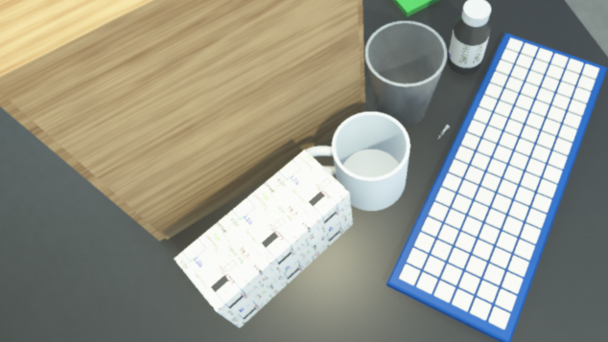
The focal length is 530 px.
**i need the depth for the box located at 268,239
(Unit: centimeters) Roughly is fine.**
49 cm.

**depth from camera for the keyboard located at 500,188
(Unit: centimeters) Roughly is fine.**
56 cm.

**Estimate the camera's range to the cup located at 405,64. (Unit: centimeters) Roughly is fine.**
61 cm.

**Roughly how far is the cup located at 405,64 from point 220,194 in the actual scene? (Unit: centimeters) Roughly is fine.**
26 cm.

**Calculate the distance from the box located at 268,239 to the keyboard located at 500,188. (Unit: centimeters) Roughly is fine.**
26 cm.

